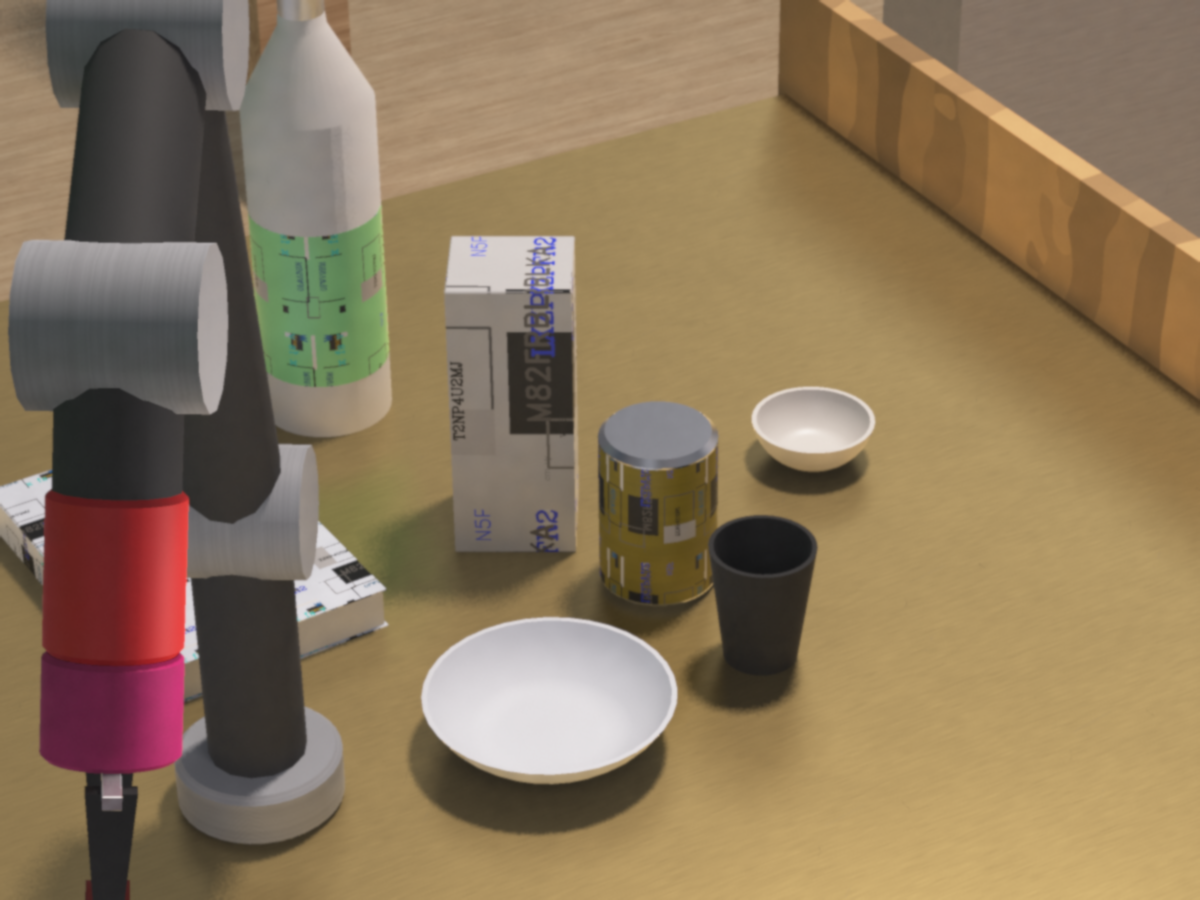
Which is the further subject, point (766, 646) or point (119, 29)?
point (766, 646)

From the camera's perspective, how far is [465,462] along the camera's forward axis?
1931mm

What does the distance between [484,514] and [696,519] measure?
0.148 m

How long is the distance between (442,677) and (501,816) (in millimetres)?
105

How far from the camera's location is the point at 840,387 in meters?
2.131

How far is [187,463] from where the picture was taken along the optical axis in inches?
62.81

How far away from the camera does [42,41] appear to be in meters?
4.115

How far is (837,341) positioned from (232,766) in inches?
25.35

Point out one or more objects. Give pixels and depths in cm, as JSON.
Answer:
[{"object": "bowl", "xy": [813, 427], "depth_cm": 207.6}, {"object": "cup", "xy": [761, 590], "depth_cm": 181.2}]

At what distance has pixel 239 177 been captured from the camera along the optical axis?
3.787 m

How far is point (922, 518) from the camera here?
1996 mm

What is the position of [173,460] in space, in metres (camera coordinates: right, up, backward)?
(-0.180, -0.004, -1.301)

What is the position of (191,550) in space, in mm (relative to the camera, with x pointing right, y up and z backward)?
(-217, -53, -1631)

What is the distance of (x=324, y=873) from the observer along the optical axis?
5.611ft

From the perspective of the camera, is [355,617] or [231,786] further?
[355,617]

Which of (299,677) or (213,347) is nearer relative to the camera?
(213,347)

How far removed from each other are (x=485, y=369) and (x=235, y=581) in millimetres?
297

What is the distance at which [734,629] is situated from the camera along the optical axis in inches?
72.48
